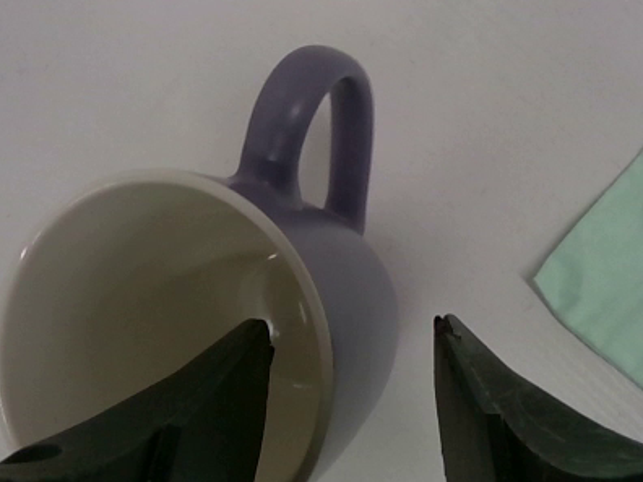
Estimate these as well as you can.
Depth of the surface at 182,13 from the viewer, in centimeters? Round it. 26cm.
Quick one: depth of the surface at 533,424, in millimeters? 82mm.
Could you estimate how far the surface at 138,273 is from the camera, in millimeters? 168mm.
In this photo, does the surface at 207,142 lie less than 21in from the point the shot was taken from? Yes.
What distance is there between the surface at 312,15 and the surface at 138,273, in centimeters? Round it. 12cm.
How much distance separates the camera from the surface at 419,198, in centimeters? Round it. 22cm.
